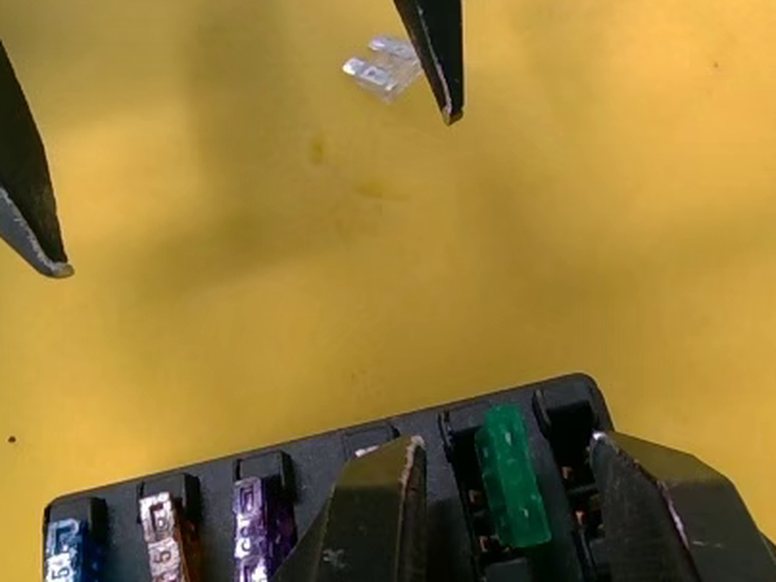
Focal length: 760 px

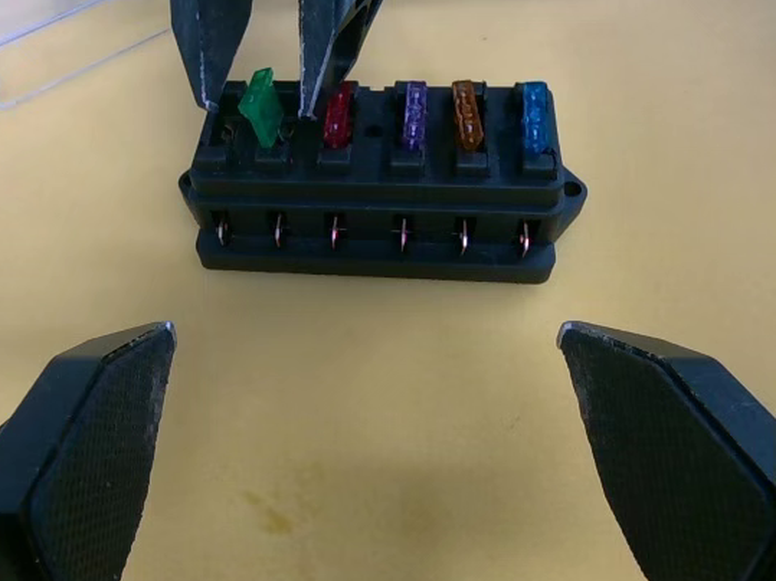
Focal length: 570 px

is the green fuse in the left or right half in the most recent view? left
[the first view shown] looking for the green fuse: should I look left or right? right
